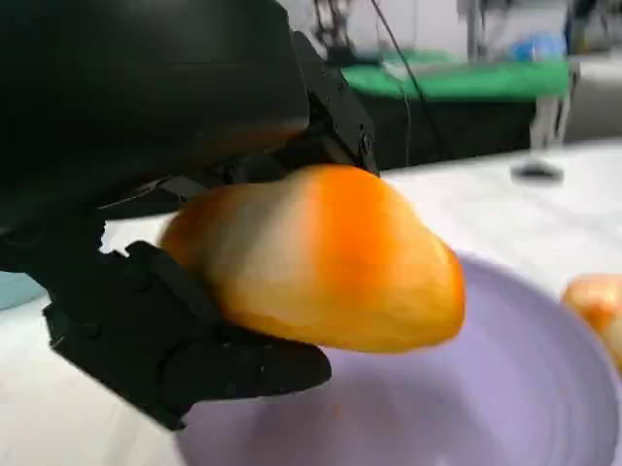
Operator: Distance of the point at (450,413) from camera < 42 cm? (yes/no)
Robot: yes
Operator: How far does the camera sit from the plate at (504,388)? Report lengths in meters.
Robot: 0.193 m
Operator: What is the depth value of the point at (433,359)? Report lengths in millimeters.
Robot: 218 mm
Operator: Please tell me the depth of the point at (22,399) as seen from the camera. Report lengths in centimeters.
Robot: 22.3 cm
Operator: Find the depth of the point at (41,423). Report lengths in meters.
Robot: 0.206 m
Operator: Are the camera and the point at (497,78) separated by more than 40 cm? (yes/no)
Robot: yes
